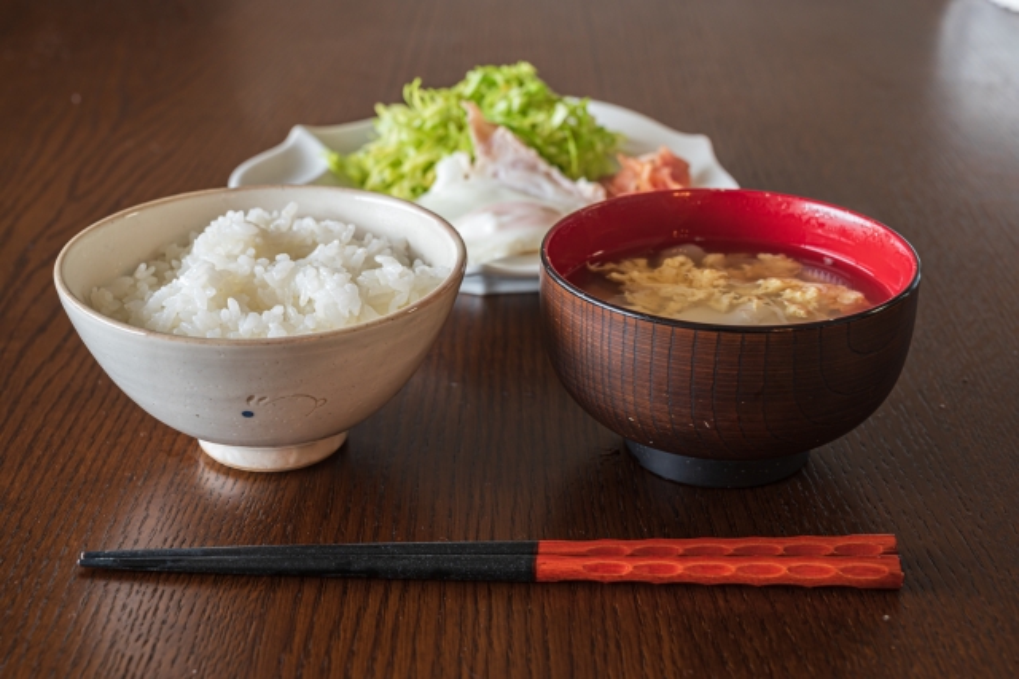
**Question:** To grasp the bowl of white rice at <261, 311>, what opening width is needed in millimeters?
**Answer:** 112 millimeters

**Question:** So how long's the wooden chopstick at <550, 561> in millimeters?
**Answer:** 224 millimeters

